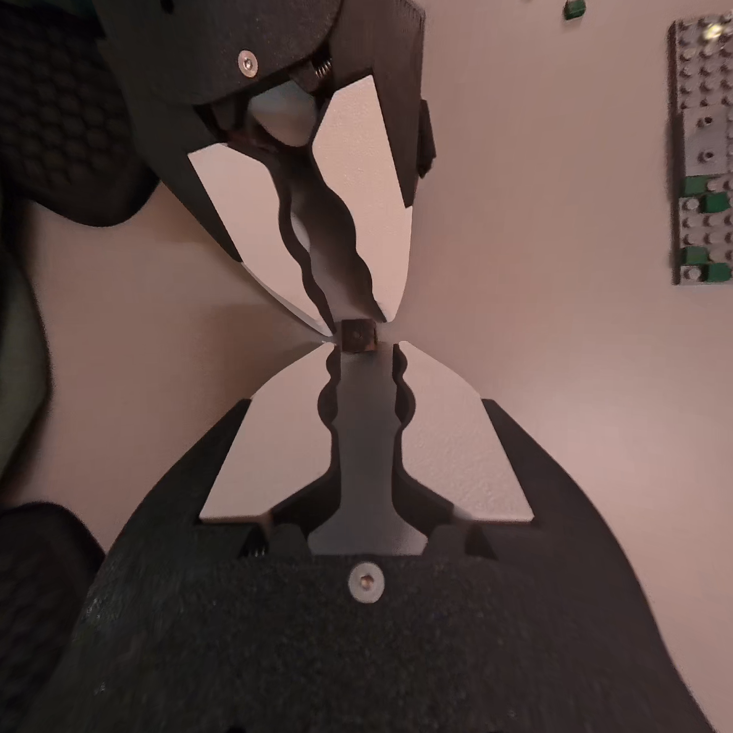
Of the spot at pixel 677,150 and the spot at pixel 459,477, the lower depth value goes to the spot at pixel 459,477.
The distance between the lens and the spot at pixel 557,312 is 15 centimetres.
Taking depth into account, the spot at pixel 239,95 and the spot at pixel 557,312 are 16 centimetres apart.
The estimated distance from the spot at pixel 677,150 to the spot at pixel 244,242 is 20 centimetres.
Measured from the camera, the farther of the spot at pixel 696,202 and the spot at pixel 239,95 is the spot at pixel 696,202.
